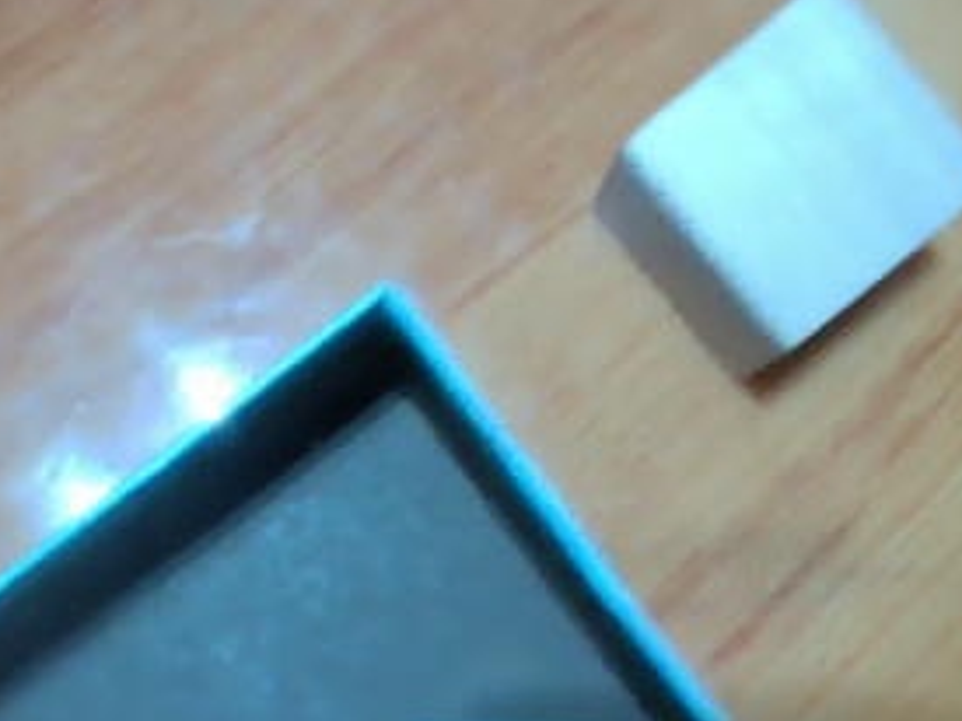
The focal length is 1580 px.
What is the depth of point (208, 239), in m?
0.345
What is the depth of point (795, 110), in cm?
29.3
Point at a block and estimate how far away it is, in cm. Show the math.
Location: (799, 169)
Edges: (662, 285), (914, 75)
Span in the image = √((914 − 662)² + (285 − 75)²) = 328 px
Actual span ≈ 6.2 cm
Depth = focal length × actual span ÷ span in the image = 1580 × 6.2 ÷ 328 = 29.9 cm
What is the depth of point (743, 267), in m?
0.293
